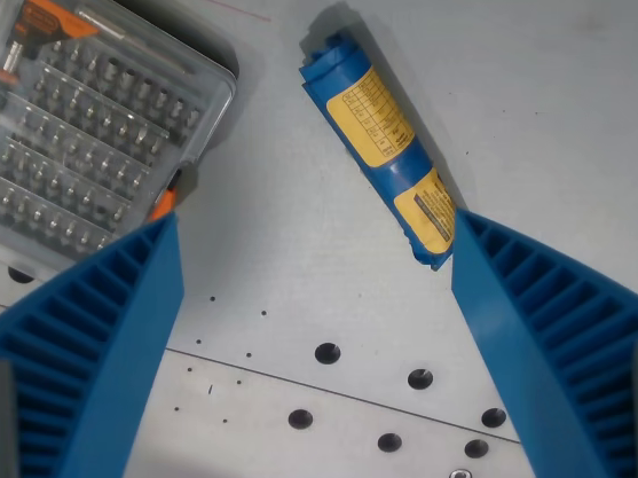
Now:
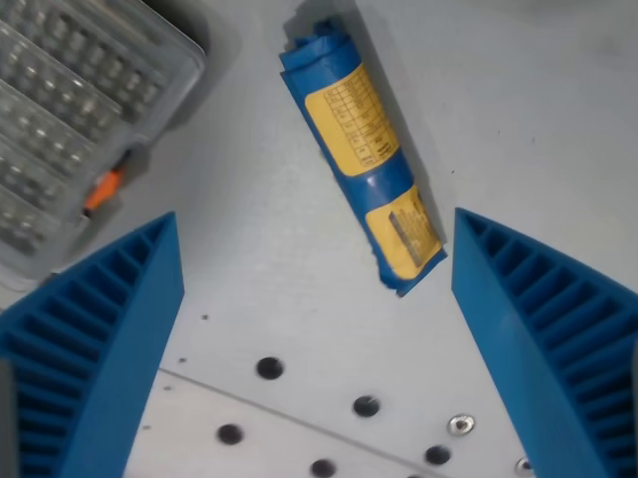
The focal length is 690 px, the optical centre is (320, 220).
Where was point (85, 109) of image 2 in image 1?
[139, 139]
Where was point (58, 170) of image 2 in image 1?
[122, 195]
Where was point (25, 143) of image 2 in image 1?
[92, 175]
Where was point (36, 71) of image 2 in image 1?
[93, 111]
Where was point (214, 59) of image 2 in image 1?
[244, 80]
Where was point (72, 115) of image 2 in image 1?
[129, 145]
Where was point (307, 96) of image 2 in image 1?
[328, 102]
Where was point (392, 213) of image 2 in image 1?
[416, 195]
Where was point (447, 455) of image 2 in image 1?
[503, 417]
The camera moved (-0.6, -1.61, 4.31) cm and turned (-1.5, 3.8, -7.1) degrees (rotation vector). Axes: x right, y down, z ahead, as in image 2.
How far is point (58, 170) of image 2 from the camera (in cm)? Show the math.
In image 1: (122, 195)
Lens distortion: small
With the camera's turn undone = (122, 195) rotated by (1.5, -3.8, 7.1) degrees = (77, 148)
Disparity in y = 148 - 170 = -22 px
Pixels from centre = 148 - 220 = -72 px
Depth = (focal length * move down - pixels from centre * move ahead) / disparity = (690 * (-1.61) - (-72) * 4.31) / (-22) = (-1110.9 - (-310.32)) / (-22) = -800.58 / (-22) = 36.4 cm
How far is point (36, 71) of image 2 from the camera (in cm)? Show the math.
In image 1: (93, 111)
Lens distortion: small
With the camera's turn undone = (93, 111) rotated by (1.5, -3.8, 7.1) degrees = (57, 59)
Disparity in x = 57 - 36 = 21 px
Pixels from centre = 57 - 320 = -263 px
Depth = (focal length * move right - pixels from centre * move ahead) / disparity = (690 * (-0.6) - (-263) * 4.31) / 21 = (-414 - (-1133.53)) / 21 = 719.53 / 21 = 34.3 cm
